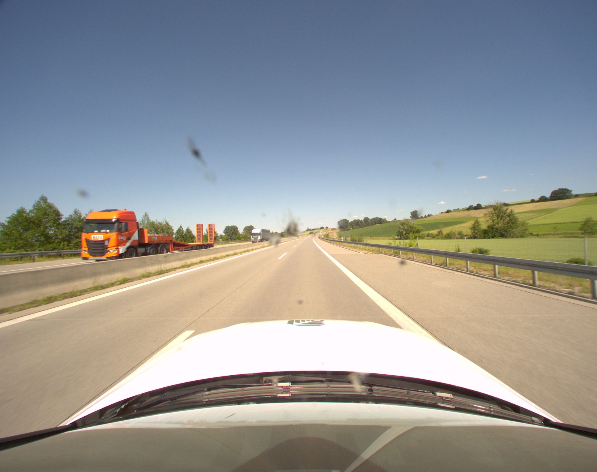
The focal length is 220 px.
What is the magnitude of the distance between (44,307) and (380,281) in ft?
29.2

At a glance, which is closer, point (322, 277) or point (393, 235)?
point (322, 277)

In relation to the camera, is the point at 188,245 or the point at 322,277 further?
the point at 188,245

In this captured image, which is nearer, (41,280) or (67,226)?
(41,280)

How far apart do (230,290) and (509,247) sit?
329 ft

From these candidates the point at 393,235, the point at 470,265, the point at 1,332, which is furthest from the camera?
the point at 393,235

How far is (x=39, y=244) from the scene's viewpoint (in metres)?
22.4

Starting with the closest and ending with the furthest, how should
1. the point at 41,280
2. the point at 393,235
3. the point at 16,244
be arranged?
the point at 41,280 < the point at 16,244 < the point at 393,235

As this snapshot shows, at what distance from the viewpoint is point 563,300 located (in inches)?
201

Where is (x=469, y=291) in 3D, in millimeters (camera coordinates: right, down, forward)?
(4486, 1499, 6009)

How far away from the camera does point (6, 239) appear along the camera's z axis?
771 inches

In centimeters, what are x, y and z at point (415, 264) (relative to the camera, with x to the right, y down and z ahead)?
(588, 153, 1168)

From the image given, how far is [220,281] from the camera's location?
8030 millimetres

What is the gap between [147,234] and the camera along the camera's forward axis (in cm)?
1861

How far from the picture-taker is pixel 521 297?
17.3ft

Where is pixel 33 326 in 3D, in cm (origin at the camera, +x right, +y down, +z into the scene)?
(-478, 162, 398)

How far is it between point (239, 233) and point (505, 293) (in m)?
78.1

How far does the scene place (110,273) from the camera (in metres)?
7.71

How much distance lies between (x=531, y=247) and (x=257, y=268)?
333 feet

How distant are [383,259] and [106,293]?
13.4m

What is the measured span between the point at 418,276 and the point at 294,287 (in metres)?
4.79

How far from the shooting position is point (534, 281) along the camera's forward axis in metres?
6.46

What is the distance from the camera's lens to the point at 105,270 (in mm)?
7516
